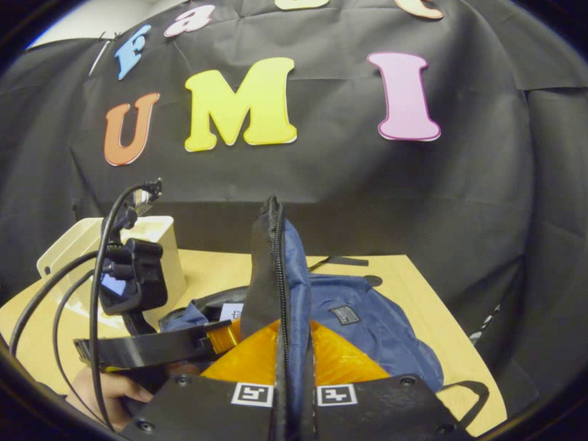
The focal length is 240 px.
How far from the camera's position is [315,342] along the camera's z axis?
4.33 inches

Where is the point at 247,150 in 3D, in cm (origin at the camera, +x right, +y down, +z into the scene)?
(-12.8, -22.1, 62.8)

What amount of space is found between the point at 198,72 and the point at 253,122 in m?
0.33

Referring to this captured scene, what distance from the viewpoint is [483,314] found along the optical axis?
0.58 metres

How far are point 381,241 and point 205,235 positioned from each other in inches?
21.16

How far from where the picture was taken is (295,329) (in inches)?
4.67

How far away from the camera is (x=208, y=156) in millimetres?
656

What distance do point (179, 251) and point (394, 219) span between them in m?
0.68

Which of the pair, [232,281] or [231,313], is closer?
[231,313]

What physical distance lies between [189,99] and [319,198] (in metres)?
0.56

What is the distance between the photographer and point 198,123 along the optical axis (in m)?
0.64

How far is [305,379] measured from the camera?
3.00 inches

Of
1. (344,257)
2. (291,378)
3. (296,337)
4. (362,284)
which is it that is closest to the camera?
(291,378)

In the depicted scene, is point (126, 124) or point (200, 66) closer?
point (200, 66)

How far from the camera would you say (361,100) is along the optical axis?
523mm

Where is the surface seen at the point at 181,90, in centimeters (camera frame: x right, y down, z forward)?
(-37.5, -51.1, 62.7)

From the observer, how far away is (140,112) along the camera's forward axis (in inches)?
26.18

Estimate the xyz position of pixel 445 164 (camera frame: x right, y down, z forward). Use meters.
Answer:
(0.396, -0.176, 0.519)

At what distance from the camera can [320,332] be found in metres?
0.12

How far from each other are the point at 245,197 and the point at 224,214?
91mm

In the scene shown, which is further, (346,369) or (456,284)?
(456,284)

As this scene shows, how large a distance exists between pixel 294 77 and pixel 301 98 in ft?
0.27

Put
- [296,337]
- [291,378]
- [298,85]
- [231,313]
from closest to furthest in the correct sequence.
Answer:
[291,378]
[296,337]
[231,313]
[298,85]
